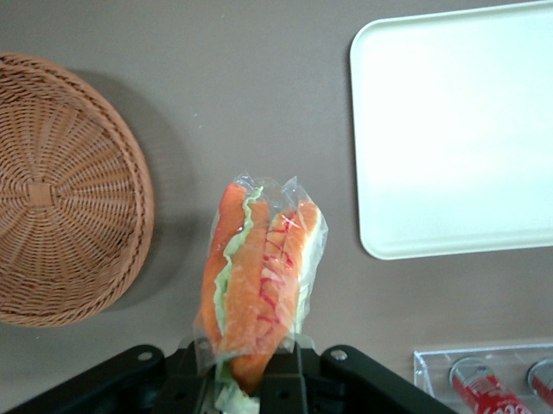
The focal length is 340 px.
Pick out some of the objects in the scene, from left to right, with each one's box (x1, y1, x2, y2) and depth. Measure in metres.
- brown wicker basket: [0, 53, 154, 326], 0.388 m
- white tray: [351, 1, 553, 260], 0.375 m
- red soda can: [449, 357, 531, 414], 0.394 m

